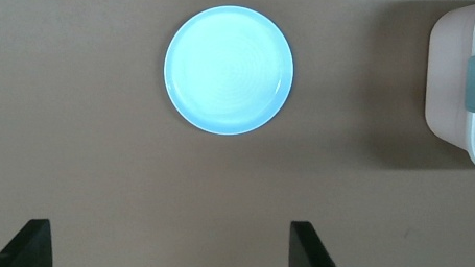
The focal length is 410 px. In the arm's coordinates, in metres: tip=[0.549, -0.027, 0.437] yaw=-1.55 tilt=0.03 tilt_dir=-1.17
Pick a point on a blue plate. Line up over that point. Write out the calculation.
Blue plate: at (228, 63)
Spot straight below the gripper: (181, 111)
Gap right in the image ≈ 0.069 m
Gap up in the image ≈ 0.068 m
Image right, in the arm's axes = (cos(yaw), sin(yaw)) = (cos(-1.55), sin(-1.55)) = (0.021, -1.000)
Image up, in the arm's axes = (-sin(yaw), cos(yaw)) = (1.000, 0.021)
Move = gap right · image right + gap up · image up = 0.069 · (0.021, -1.000) + 0.068 · (1.000, 0.021) = (0.069, -0.068) m
New position = tip + move = (0.549, -0.027) + (0.069, -0.068) = (0.618, -0.095) m
Distance to move = √(0.069² + (-0.068)²) = 0.097 m
Lined up before the move (within 0.02 m)? 0.097 ≥ 0.02, so no
